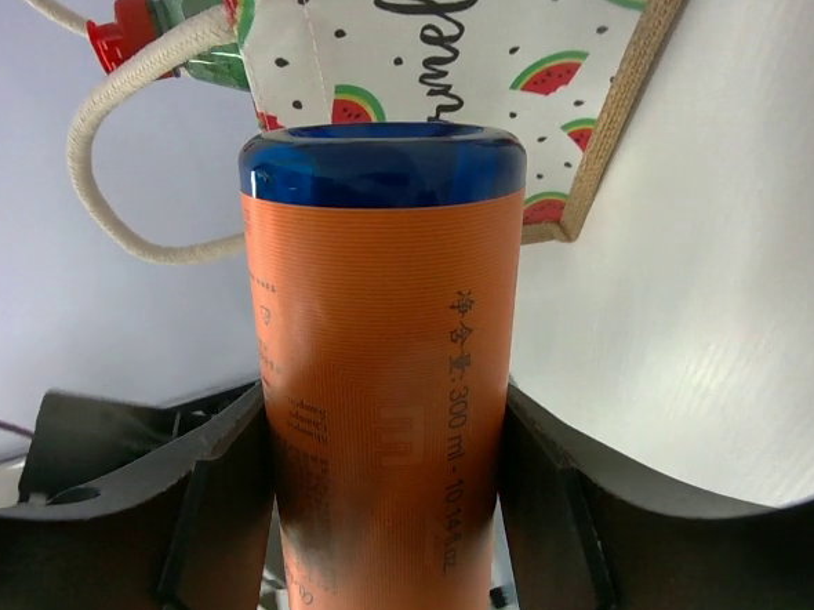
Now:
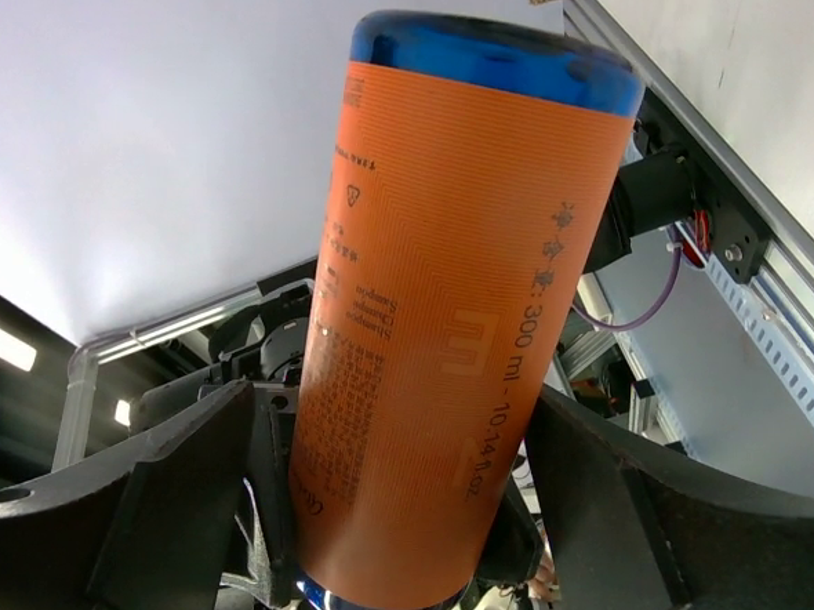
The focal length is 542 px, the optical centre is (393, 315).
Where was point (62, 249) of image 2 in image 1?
out of view
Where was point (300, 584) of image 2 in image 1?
moved
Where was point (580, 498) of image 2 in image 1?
on the gripper
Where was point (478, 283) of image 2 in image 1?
moved
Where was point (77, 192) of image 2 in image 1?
out of view
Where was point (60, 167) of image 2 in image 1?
out of view
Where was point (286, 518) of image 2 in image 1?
moved
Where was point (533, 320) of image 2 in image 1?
moved
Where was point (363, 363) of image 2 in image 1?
moved
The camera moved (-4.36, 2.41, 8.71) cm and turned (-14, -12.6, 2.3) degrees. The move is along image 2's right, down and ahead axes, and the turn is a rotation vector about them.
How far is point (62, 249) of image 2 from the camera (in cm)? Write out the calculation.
Same point in image 1: out of view, so can't triangulate
Estimated depth ≈ 79.5 cm
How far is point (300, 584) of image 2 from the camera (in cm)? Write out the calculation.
Same point in image 1: it moved, so can't triangulate
Estimated depth ≈ 13.0 cm
